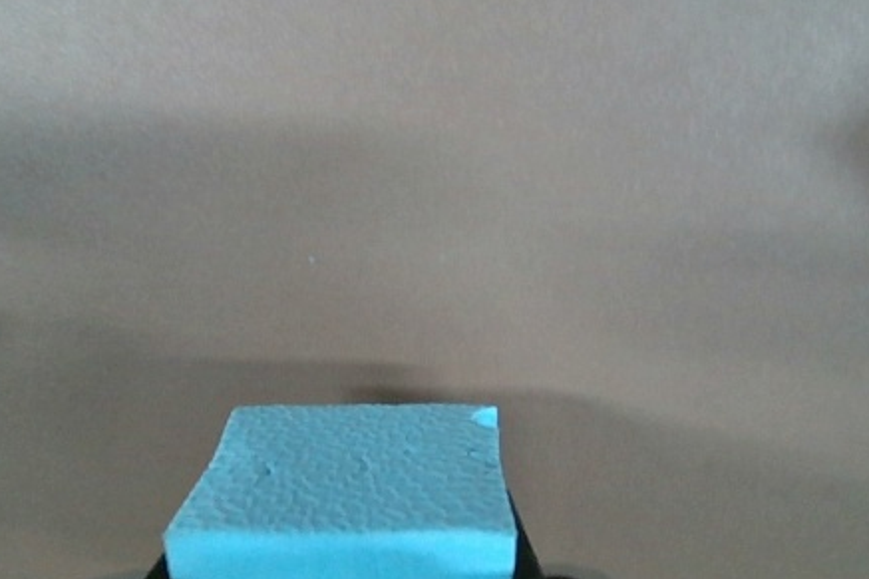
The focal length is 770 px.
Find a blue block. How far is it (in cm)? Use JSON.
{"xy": [339, 546], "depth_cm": 11.7}
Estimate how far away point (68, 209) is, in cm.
21.4
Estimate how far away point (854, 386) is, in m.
0.200
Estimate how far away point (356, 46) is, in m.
0.199
